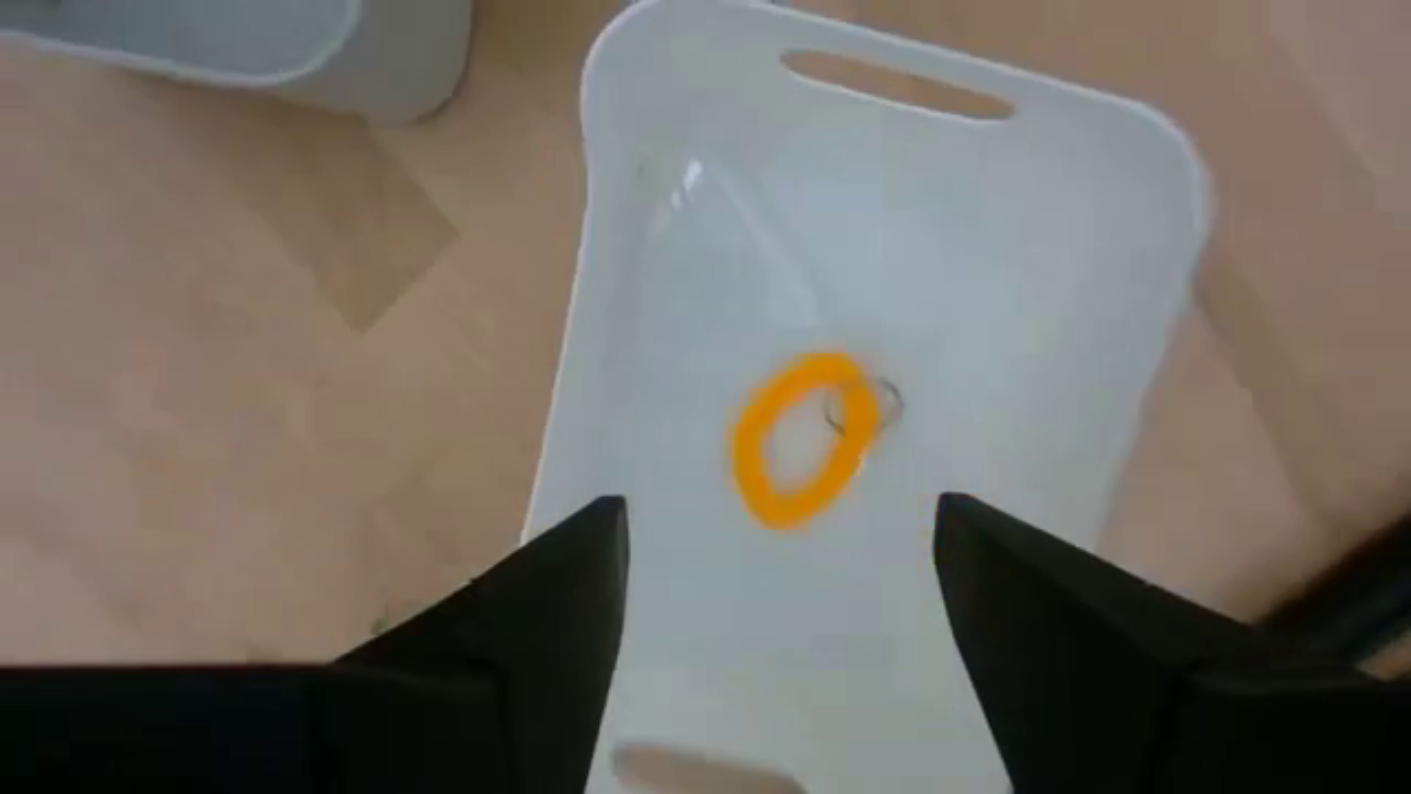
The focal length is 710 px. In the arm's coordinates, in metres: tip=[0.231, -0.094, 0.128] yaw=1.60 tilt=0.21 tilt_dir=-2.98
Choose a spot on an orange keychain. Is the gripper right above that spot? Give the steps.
Orange keychain: pixel (796, 437)
Going straight down, the gripper lands at: (753, 401)
Offset right in the picture ≈ 0.015 m
Offset up in the picture ≈ -0.011 m
Picture right, in the arm's axes = (cos(yaw), sin(yaw)) = (cos(1.60), sin(1.60)) = (-0.029, 1.000)
Picture up, in the arm's axes = (-sin(yaw), cos(yaw)) = (-1.000, -0.029)
Move = offset right * picture right + offset up * picture up = 0.015 * (-0.029, 1.000) + (-0.011) * (-1.000, -0.029) = (0.011, 0.015) m
Target = tip + move = (0.231, -0.094) + (0.011, 0.015) = (0.242, -0.079) m
Length of the move = sqrt(0.011^2 + 0.015^2) = 0.019 m
Lined up (within 0.02 m)? 0.019 < 0.02, so yes
